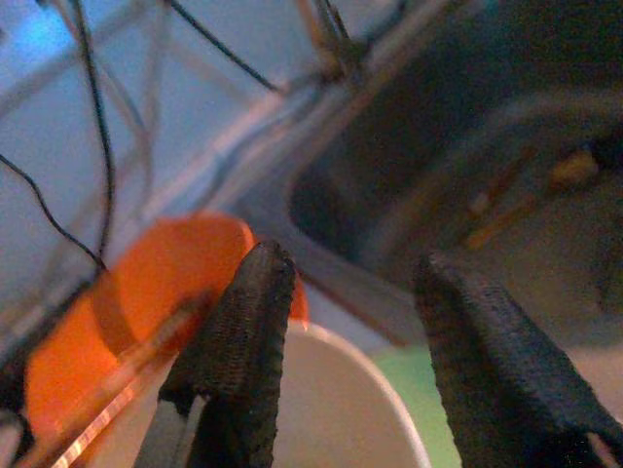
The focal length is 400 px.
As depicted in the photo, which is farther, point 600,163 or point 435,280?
point 600,163

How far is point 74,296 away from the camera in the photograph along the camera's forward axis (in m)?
0.41

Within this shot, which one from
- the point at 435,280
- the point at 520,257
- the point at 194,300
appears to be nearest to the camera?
the point at 435,280

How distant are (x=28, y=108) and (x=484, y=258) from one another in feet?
1.60

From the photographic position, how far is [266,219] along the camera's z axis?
40.0cm

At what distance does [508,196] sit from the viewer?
491 millimetres

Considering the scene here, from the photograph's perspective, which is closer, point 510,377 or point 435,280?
point 510,377

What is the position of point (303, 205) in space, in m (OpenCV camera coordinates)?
(-0.011, -0.030, 0.420)

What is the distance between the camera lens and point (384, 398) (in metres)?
0.14

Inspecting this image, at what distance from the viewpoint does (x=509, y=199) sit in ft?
1.60

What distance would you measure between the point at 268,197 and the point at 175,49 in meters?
0.18

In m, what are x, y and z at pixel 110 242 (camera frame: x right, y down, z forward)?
(-0.224, 0.010, 0.432)

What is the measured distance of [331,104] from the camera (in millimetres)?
489

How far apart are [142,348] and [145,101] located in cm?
25.9

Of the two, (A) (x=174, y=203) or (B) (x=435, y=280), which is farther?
(A) (x=174, y=203)

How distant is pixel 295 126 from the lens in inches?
19.59

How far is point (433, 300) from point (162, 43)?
42.0cm

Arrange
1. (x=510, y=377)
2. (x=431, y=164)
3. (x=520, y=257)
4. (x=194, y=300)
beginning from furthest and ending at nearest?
(x=431, y=164) → (x=520, y=257) → (x=194, y=300) → (x=510, y=377)

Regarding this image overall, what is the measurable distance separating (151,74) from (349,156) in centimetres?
23.3

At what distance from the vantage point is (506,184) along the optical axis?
0.50 metres

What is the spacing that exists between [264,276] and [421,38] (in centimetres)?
50.4

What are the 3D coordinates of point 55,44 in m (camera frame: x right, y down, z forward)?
(-0.231, -0.170, 0.350)

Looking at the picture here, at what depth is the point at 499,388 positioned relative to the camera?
0.197 ft
